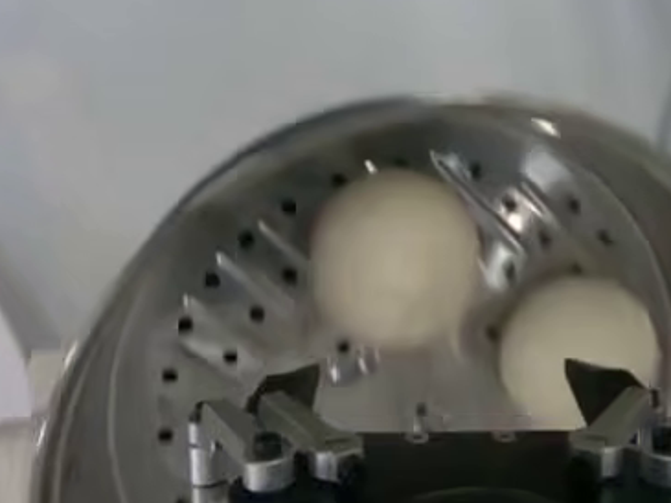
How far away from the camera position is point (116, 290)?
0.194m

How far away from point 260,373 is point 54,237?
0.199 metres

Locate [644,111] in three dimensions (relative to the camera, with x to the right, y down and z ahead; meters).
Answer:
(0.232, -0.106, 0.425)

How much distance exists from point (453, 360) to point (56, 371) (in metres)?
0.178

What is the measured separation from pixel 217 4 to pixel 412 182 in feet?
0.710

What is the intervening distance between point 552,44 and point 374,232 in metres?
0.265

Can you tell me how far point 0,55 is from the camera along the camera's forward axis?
15.14 inches

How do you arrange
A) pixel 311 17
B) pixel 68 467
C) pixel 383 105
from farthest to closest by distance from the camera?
pixel 311 17 → pixel 68 467 → pixel 383 105

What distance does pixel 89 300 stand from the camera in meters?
0.416

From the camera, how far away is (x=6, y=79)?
387mm

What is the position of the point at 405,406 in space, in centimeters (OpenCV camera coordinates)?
(3.5, 7.5, 29.3)

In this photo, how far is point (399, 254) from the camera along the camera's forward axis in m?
0.231

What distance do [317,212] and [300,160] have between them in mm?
24

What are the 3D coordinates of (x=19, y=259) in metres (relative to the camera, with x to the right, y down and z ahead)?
(-0.195, 0.005, 0.407)

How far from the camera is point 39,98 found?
0.391 metres

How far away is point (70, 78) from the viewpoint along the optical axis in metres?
0.390

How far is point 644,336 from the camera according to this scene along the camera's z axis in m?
0.263

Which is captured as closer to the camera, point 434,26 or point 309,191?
point 309,191

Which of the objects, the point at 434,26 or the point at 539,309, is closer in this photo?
the point at 539,309

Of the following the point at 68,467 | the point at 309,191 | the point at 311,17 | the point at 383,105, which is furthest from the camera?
the point at 311,17

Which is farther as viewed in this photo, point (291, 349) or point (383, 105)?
point (291, 349)

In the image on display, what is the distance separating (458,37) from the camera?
0.406m

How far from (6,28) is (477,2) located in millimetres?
293
